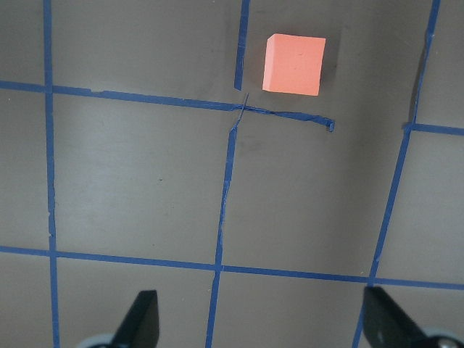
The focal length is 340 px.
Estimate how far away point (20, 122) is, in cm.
44.5
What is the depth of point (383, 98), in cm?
44.4
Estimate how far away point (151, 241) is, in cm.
49.6
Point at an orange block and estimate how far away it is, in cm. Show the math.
Location: (293, 57)
Opposite edges: (291, 93), (296, 36)
Span in the image = sqrt((296 - 291)**2 + (93 - 36)**2) = 57 px
Actual span ~ 6.1 cm
Distance from the camera = focal length * actual span / span in the image = 340 * 6.1 / 57 = 36.4 cm
